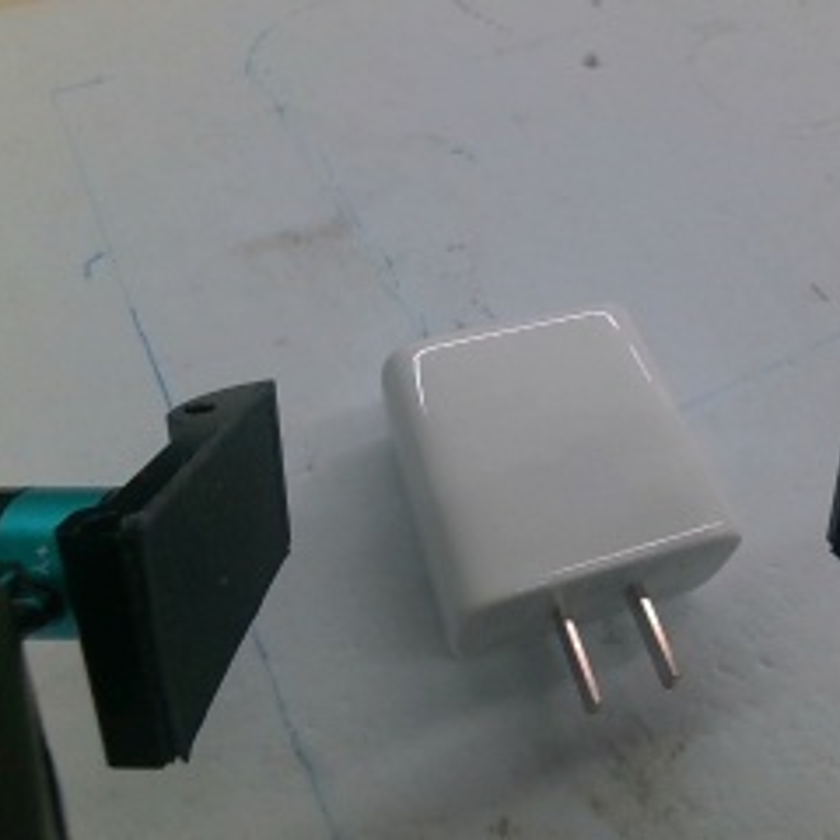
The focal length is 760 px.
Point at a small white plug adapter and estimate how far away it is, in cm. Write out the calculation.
Position in the image: (558, 470)
Edges: (424, 551), (709, 465)
Size in the image = √((709 - 424)² + (551 - 465)²) = 298 px
Real size ≈ 4.7 cm
Depth = focal length · real size / size in the image = 760 · 4.7 / 298 = 12.0 cm
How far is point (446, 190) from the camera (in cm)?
19.1
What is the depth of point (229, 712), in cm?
12.3
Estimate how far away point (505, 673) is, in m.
0.128
